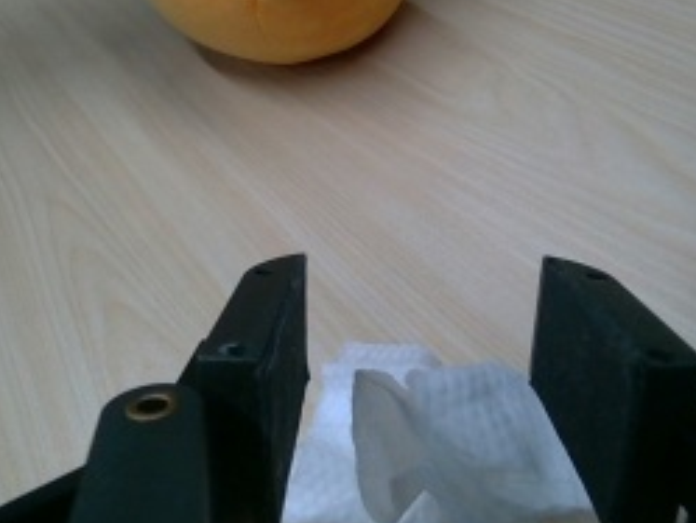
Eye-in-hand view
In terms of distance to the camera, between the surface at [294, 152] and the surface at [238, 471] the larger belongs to the surface at [294, 152].
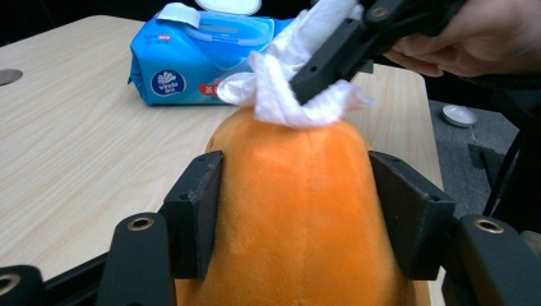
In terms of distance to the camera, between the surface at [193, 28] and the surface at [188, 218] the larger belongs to the surface at [193, 28].
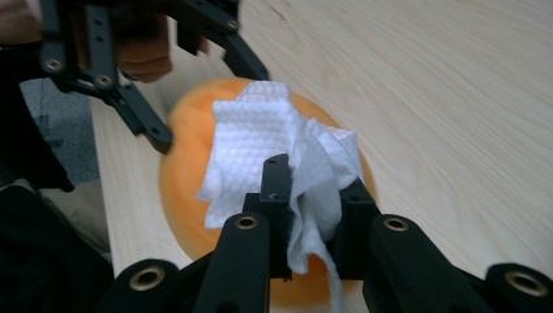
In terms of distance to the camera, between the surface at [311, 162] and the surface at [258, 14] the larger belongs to the surface at [258, 14].
